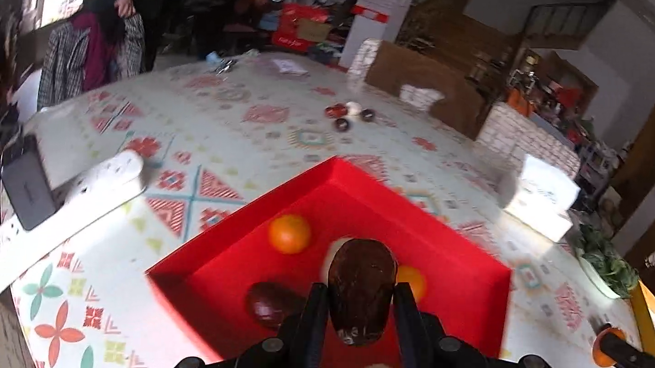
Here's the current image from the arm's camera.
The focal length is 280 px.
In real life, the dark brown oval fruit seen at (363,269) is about 45 millimeters long.
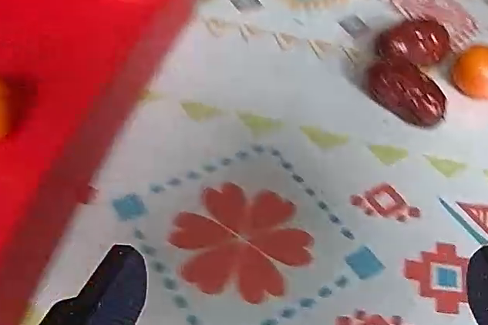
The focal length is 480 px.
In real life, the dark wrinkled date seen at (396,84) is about 44 millimeters long.
